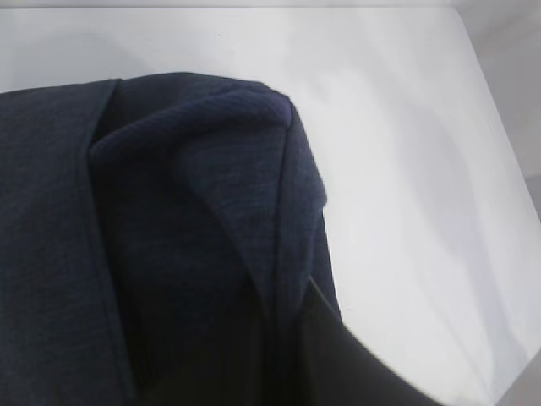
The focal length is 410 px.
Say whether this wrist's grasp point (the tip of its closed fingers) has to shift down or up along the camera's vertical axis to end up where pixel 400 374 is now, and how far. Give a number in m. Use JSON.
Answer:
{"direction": "down", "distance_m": 0.188}

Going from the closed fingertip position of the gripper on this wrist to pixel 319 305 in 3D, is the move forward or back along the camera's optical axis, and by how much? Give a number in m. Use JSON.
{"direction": "back", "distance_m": 0.026}

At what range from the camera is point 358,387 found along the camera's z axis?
0.212 ft

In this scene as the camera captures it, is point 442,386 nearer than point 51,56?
No

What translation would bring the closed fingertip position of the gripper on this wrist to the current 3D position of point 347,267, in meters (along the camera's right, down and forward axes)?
(0.090, 0.059, 0.378)

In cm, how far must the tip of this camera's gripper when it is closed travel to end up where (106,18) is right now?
37.4

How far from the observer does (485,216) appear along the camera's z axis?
0.700 metres

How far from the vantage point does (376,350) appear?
49.4 centimetres

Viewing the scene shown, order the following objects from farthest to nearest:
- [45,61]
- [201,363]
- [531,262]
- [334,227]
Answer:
[531,262] → [334,227] → [45,61] → [201,363]

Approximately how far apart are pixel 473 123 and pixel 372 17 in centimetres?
27.3

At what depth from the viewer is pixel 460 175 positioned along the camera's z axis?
0.686m

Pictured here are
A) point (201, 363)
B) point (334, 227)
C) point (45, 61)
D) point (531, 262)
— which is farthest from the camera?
point (531, 262)

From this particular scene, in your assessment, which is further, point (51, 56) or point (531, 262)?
point (531, 262)

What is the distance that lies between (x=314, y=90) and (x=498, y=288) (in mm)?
440

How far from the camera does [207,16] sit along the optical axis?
1.524 feet

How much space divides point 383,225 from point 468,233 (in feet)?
0.643

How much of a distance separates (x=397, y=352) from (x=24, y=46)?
50.8cm

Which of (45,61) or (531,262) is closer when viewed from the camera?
(45,61)

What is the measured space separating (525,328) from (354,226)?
0.400 m

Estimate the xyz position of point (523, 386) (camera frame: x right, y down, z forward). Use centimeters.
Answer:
(39.4, 30.6, 65.1)

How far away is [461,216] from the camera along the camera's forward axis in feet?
2.158

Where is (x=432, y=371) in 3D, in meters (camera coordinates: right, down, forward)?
(0.208, 0.234, 0.539)

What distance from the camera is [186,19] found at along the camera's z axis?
44.7cm

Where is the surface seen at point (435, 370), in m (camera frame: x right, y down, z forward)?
(0.214, 0.235, 0.544)

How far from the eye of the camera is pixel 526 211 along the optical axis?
2.573ft

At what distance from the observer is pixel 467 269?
2.082ft

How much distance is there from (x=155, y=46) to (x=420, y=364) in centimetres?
48.7
